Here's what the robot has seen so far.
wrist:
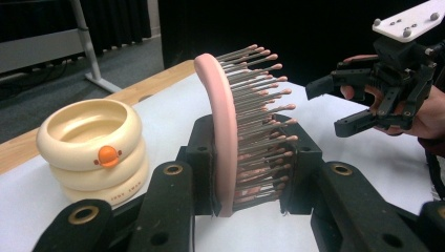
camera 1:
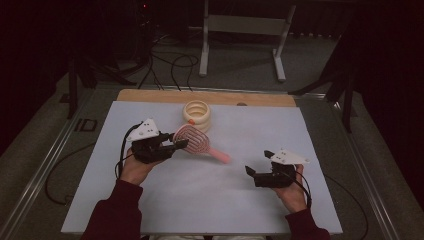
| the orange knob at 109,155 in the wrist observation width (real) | 2.0 cm |
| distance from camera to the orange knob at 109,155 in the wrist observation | 22.2 cm |
